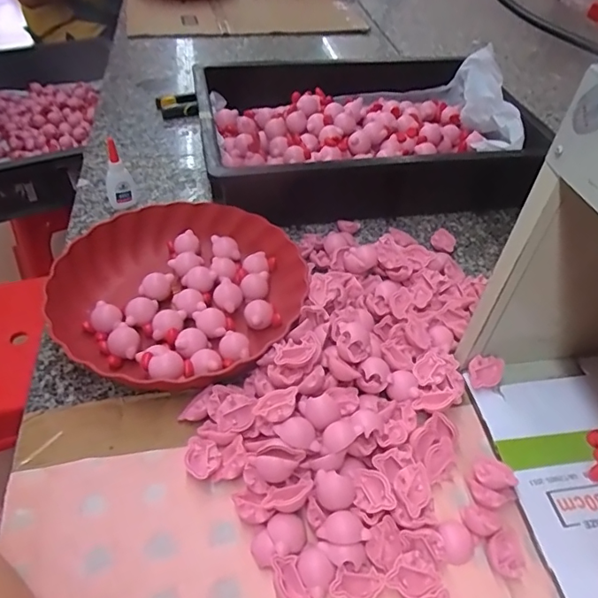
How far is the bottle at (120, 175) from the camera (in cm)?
62.9
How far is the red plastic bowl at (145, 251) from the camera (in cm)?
51.1
